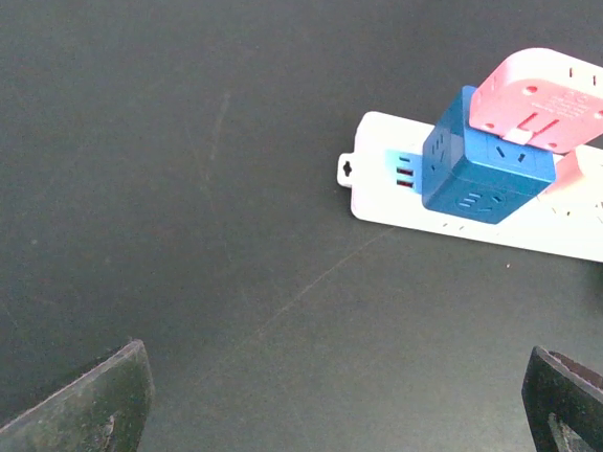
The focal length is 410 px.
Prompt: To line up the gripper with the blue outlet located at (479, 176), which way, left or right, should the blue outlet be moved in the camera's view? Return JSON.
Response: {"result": "left"}

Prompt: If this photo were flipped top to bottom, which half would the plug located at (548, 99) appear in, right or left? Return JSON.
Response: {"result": "right"}

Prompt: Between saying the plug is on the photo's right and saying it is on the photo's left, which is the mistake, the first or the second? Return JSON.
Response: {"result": "the second"}

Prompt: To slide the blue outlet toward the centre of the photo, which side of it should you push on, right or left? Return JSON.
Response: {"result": "right"}

